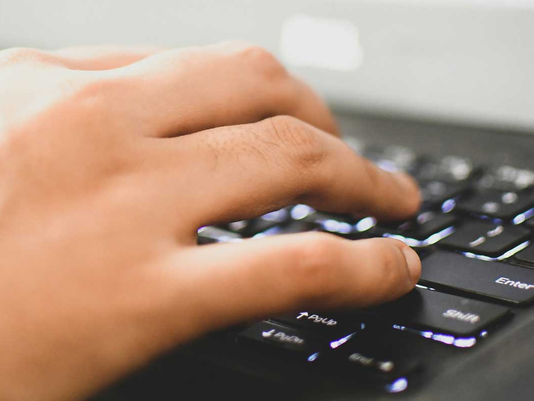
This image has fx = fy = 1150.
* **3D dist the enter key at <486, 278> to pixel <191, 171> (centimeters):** 6.8
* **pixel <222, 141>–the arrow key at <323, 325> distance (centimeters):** 4.9
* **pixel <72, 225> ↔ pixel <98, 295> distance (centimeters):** 1.7
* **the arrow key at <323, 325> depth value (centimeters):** 23.6
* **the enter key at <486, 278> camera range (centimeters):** 25.1
